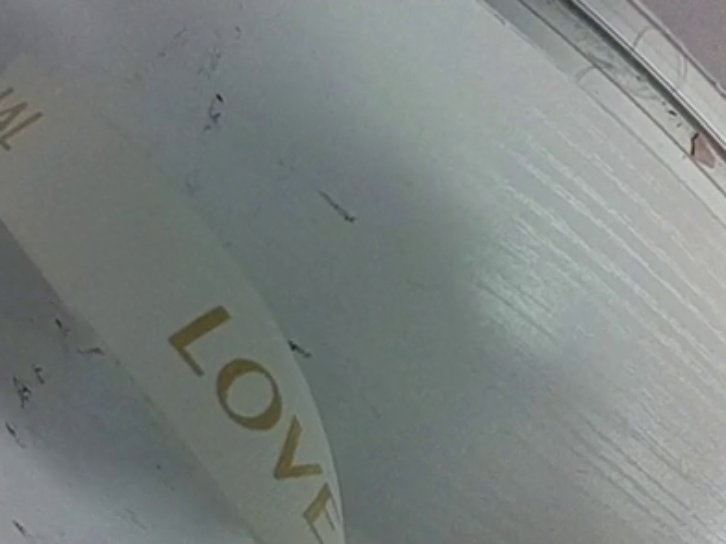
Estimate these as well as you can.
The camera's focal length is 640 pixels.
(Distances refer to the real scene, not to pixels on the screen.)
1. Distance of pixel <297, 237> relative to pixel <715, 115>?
Roughly 10.1 cm in a straight line.
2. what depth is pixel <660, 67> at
Around 12.9 cm.
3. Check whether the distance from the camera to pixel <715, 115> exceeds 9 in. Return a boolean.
false
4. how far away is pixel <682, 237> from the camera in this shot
Its depth is about 13.1 cm.
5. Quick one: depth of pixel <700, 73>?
Roughly 13.0 cm.
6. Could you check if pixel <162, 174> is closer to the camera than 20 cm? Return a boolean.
true
